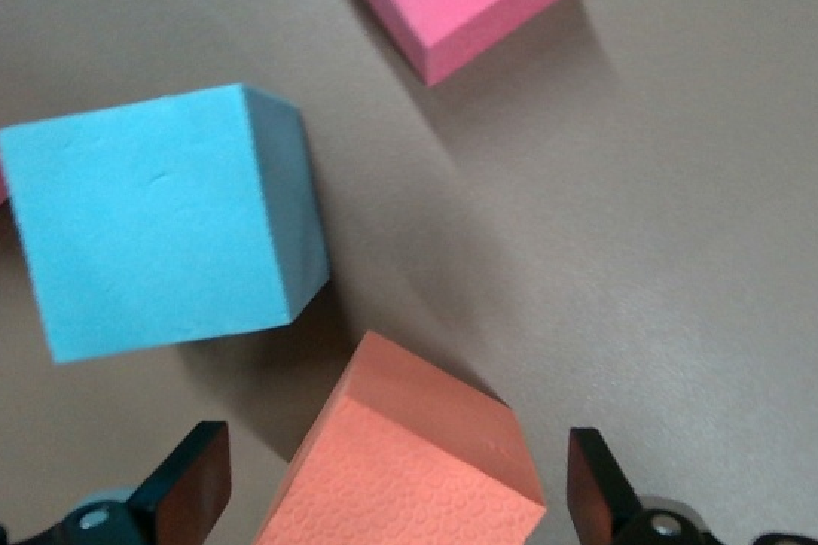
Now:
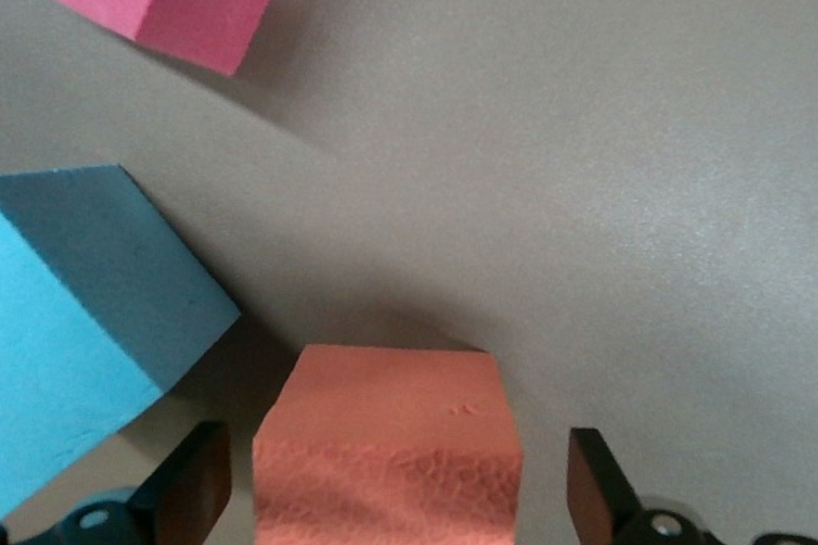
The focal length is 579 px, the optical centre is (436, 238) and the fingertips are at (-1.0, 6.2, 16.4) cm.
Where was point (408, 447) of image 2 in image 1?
[458, 459]
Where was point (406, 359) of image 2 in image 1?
[450, 383]
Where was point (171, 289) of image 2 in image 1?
[306, 236]
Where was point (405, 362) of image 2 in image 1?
[449, 385]
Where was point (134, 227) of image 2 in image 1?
[297, 169]
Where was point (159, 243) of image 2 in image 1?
[305, 191]
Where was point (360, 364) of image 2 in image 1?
[414, 368]
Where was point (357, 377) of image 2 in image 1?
[414, 379]
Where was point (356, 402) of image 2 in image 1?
[416, 402]
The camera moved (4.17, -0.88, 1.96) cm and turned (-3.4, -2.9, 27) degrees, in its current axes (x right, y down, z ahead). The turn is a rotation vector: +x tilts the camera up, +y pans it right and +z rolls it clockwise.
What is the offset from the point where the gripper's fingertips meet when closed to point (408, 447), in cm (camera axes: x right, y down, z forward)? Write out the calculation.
In image 1: (458, 459)
Lens distortion: small
Without the rotation = (458, 459) rotated by (3.4, 2.9, -27) degrees = (575, 383)
Disparity in x = 575 − 408 = 167 px
Pixels from centre = 575 − 436 = 139 px
Depth = (focal length × move right − pixels from centre × move ahead) / disparity = (579 × 4.17 − 139 × 1.96) / 167 = (2414.43 − 272.44) / 167 = 2141.99 / 167 = 12.8 cm
Right of the camera = (x − centre x) × depth / focal length = (408 − 436) × 12.8 / 579 = -0.6 cm
Down from the camera = (y − centre y) × depth / focal length = (447 − 238) × 12.8 / 579 = 4.6 cm
From the fingertips = (right, down, depth) − fingertips = (-0.6, 4.6, 12.8) − (-1.0, 6.2, 16.4) = (0.4, -1.6, -3.6) cm
Would closing now pinch that exact spot? no
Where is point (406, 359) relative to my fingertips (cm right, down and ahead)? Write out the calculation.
In image 1: (450, 383)
Lens distortion: small
Without the rotation = (450, 383) rotated by (3.4, 2.9, -27) degrees = (534, 320)
Disparity in x = 534 − 406 = 128 px
Pixels from centre = 534 − 436 = 98 px
Depth = (focal length × move right − pixels from centre × move ahead) / disparity = (579 × 4.17 − 98 × 1.96) / 128 = (2414.43 − 192.08) / 128 = 2222.35 / 128 = 17.4 cm
Right of the camera = (x − centre x) × depth / focal length = (406 − 436) × 17.4 / 579 = -0.9 cm
Down from the camera = (y − centre y) × depth / focal length = (359 − 238) × 17.4 / 579 = 3.6 cm
From the fingertips = (right, down, depth) − fingertips = (-0.9, 3.6, 17.4) − (-1.0, 6.2, 16.4) = (0.1, -2.6, 1.0) cm
Would closing now pinch that exact spot? no
